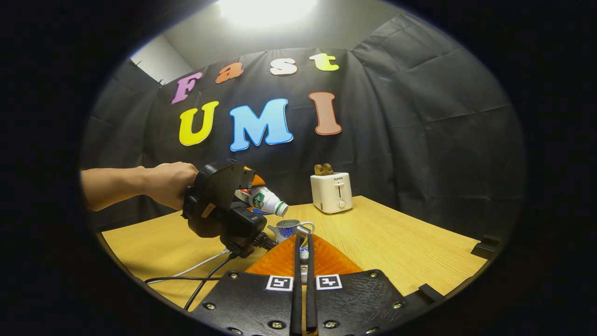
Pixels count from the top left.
- distance from camera to the teapot at column 288, row 229: 11.9 in.
- measured depth of point column 331, row 212: 20.7 in.
- 3D dist the teapot at column 288, row 229 to point column 285, row 266: 9.0 in.
- Euclidean distance point column 288, row 115 to point column 331, row 212: 24.4 in.
- point column 255, row 147 / point column 312, row 102 distance: 17.9 in.
